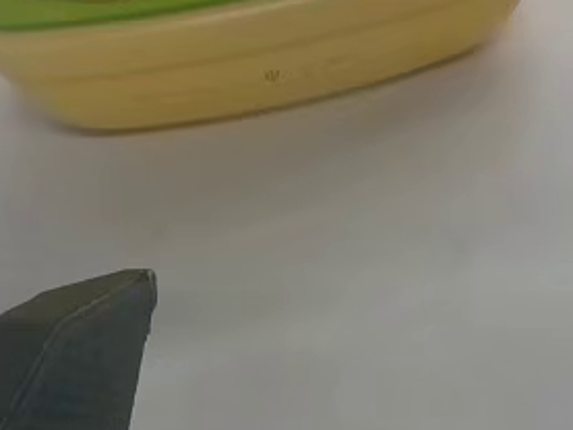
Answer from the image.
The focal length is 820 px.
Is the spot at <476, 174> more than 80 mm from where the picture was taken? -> yep
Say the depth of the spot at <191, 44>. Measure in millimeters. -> approximately 193 mm
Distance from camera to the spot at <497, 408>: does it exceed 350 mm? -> nope
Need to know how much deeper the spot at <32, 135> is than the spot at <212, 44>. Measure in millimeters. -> approximately 38 mm
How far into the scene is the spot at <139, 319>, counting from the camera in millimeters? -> approximately 98 mm
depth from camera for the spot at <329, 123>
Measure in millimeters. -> approximately 219 mm
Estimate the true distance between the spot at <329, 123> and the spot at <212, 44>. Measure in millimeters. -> approximately 41 mm
